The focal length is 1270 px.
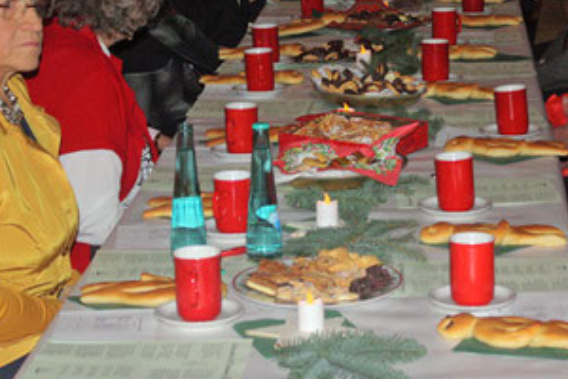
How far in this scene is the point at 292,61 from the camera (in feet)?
11.6

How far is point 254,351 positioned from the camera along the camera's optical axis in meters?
1.64

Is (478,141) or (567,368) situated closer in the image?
(567,368)

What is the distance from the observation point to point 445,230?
201 centimetres

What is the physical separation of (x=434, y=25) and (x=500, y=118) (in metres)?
1.04

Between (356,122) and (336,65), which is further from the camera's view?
(336,65)

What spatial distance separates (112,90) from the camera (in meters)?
2.65

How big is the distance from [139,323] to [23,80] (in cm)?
97

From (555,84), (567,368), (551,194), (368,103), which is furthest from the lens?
(555,84)

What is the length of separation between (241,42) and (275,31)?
1.86 feet

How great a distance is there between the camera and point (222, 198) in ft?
6.88

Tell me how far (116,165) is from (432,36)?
1408 millimetres

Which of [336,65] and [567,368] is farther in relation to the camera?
[336,65]

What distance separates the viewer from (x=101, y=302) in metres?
1.83

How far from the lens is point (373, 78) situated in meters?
2.97

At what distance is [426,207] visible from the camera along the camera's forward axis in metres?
2.16

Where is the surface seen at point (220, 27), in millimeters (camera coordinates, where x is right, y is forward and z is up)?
(-211, 4207, 538)

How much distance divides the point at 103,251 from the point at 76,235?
0.46m

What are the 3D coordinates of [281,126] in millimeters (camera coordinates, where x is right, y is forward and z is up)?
(-6, 2787, 139)

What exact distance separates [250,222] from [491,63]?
1.59m

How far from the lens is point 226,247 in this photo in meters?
2.05

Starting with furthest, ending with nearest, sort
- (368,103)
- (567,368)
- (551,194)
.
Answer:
(368,103)
(551,194)
(567,368)

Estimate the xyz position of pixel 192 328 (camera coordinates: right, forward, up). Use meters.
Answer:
(-0.12, 1.71, -0.19)
